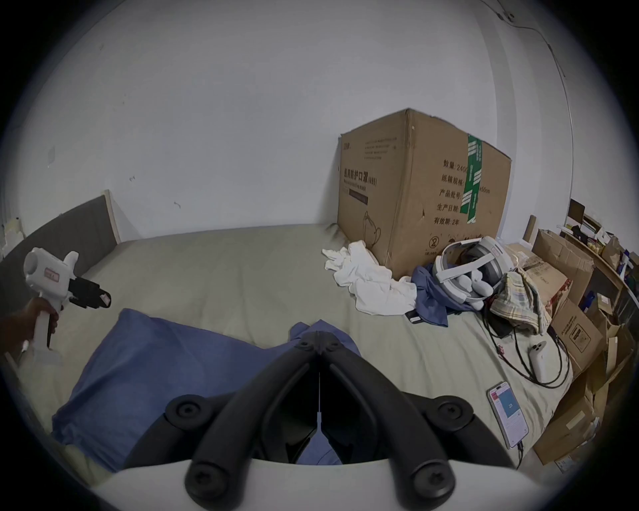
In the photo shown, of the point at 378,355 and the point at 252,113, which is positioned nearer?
the point at 378,355

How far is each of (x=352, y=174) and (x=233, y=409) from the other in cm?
84.3

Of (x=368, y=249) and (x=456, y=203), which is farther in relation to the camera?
(x=368, y=249)

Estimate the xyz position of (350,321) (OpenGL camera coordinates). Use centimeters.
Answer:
(7.1, -14.8, -41.1)

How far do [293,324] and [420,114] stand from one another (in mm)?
578

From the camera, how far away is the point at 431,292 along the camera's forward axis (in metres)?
0.44

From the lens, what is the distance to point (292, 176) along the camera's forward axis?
0.93 metres

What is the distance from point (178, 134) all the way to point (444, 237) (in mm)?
1298

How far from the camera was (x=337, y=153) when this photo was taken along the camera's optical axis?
0.91 meters

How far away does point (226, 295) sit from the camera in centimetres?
46.7

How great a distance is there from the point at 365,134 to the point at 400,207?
13.65 inches

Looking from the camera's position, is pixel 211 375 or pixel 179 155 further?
pixel 179 155

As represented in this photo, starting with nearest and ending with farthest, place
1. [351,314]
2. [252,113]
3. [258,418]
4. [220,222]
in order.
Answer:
[258,418], [351,314], [252,113], [220,222]

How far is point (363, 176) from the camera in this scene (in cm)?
64.5

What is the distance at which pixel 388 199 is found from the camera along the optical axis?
49.2 centimetres

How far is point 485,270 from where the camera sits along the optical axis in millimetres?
431

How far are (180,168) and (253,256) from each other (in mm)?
709

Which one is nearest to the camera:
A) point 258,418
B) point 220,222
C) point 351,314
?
point 258,418

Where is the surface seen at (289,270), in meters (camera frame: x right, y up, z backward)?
(-0.095, -0.046, -0.595)

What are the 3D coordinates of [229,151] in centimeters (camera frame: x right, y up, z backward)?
(-46.0, 53.6, -80.5)

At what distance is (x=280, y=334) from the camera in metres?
0.37

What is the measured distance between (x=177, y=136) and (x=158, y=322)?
37.46 inches

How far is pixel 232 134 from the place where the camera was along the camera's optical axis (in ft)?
2.52
